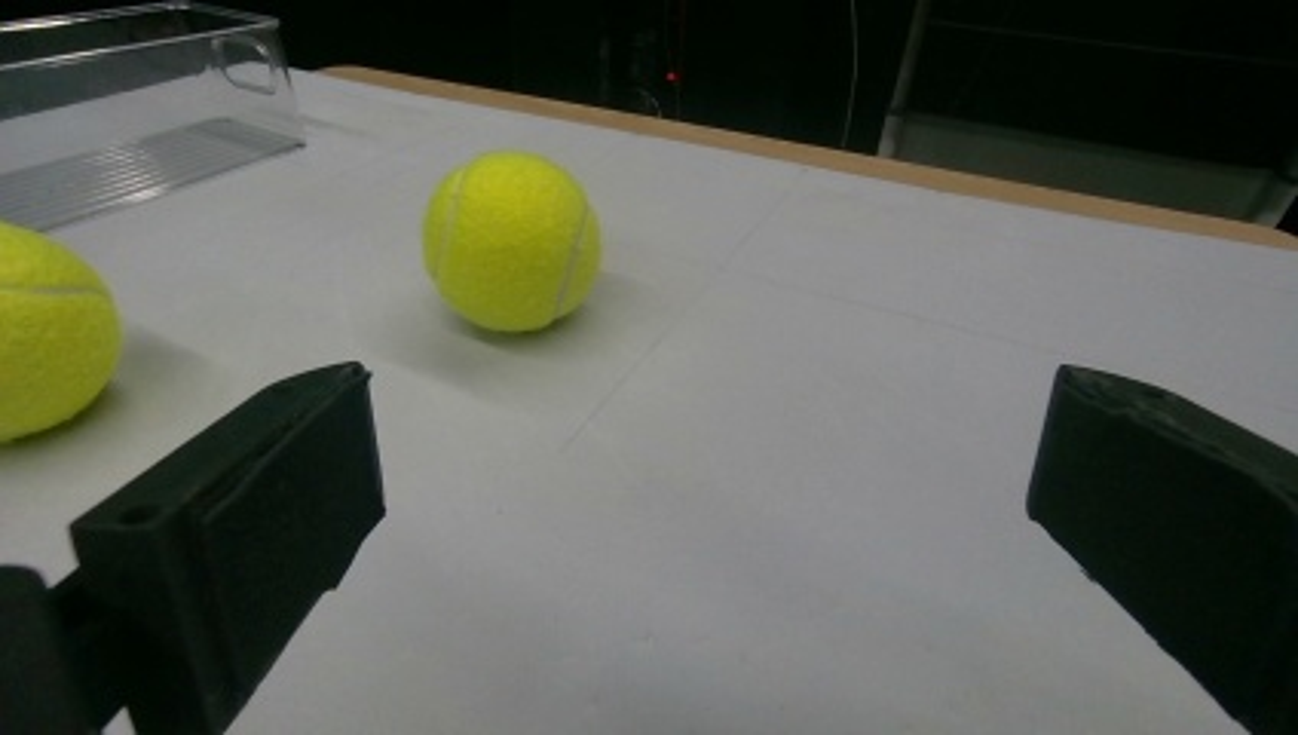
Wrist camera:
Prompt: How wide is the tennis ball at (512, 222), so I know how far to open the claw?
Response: 0.060 m

